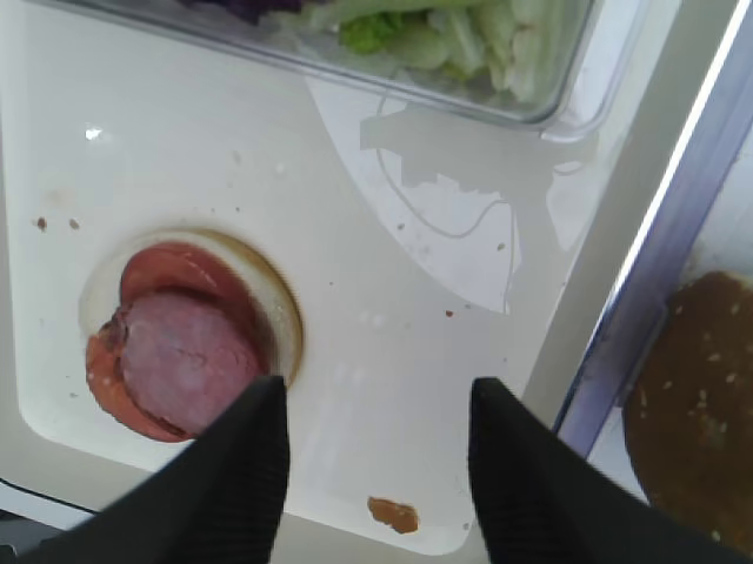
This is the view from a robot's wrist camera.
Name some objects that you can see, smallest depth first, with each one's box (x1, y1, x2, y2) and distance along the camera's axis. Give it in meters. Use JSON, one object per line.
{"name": "brown round patty", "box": [624, 273, 753, 553], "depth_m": 0.161}
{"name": "green lettuce", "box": [386, 20, 449, 69], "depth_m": 0.163}
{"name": "green lettuce", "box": [339, 12, 405, 54], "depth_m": 0.168}
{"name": "clear plastic container", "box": [558, 7, 753, 555], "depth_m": 0.172}
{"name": "clear plastic container", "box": [45, 0, 647, 141], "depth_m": 0.185}
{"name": "white plastic tray", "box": [0, 0, 653, 555], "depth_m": 0.221}

